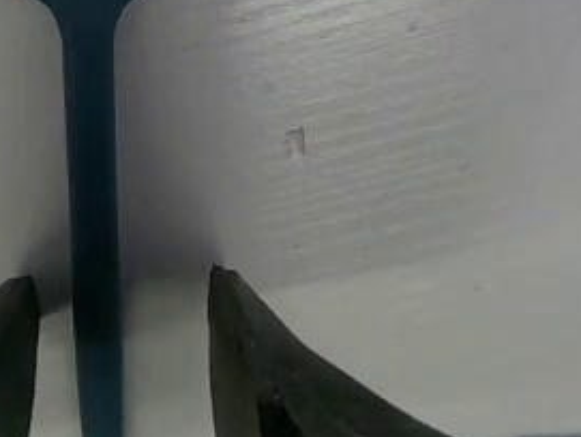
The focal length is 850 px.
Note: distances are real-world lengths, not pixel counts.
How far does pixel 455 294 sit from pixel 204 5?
0.263ft

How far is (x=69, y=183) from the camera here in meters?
0.137

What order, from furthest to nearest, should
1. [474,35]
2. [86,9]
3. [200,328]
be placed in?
1. [200,328]
2. [474,35]
3. [86,9]

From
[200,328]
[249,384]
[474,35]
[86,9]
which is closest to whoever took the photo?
[249,384]

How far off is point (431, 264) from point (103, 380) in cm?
6.7

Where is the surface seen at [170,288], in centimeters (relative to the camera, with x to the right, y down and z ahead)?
(-2.3, 1.3, 15.7)

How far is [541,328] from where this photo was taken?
186mm

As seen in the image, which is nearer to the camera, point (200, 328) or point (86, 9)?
point (86, 9)

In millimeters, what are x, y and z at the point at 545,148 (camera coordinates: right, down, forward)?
(45, -13, 160)

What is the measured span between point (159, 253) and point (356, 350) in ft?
0.161

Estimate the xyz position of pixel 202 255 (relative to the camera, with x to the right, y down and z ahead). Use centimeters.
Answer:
(-1.6, 0.7, 15.5)

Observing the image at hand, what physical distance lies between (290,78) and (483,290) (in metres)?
0.064

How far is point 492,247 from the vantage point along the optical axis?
0.558 feet

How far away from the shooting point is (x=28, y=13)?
122 millimetres

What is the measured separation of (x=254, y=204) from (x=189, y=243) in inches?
0.53

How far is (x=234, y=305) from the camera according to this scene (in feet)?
0.415

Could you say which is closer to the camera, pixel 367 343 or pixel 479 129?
pixel 479 129

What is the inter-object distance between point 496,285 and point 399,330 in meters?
0.021

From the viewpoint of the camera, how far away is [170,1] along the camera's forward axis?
12.7 cm

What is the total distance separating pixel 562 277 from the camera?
0.179 m

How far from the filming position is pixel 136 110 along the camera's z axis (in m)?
0.135

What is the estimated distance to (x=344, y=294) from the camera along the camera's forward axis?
0.554 feet

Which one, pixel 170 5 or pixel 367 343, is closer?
pixel 170 5
